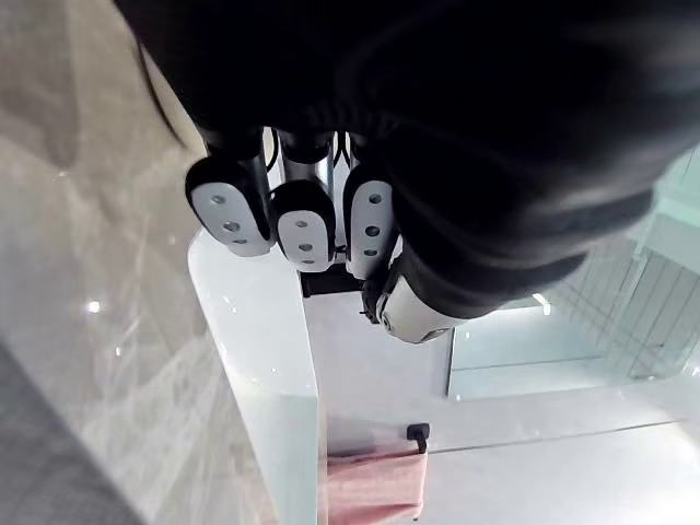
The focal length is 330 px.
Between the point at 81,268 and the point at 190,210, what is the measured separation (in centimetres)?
6.4

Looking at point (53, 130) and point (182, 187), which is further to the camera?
point (182, 187)

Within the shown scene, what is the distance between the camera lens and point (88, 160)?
2.93 inches

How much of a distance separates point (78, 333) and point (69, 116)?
46mm

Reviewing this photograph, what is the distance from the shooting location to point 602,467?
1.063m

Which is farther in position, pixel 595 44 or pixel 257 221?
pixel 257 221

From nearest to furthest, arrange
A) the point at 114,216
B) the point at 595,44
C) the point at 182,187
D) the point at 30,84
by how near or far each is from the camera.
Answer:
the point at 595,44, the point at 30,84, the point at 114,216, the point at 182,187

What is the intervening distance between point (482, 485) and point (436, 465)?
0.194 meters

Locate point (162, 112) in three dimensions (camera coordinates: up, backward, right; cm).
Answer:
(5.7, -11.3, -6.8)

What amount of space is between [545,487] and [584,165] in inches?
53.41

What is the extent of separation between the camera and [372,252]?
0.358 ft

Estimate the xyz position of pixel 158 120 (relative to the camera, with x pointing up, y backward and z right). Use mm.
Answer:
(52, -109, -67)

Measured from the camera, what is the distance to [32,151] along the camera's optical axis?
60 millimetres

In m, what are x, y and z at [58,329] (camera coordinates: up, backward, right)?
(-0.010, -0.062, -0.057)

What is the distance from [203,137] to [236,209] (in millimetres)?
21

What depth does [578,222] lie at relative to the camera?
0.054m

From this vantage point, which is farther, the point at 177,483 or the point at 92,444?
the point at 177,483

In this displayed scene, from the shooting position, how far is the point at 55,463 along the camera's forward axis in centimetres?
6.2

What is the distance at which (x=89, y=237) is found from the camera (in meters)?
0.073

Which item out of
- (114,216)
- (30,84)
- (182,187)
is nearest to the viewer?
(30,84)

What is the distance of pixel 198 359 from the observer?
0.119 m

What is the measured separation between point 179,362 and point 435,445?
0.959 m

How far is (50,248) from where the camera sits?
6.2cm
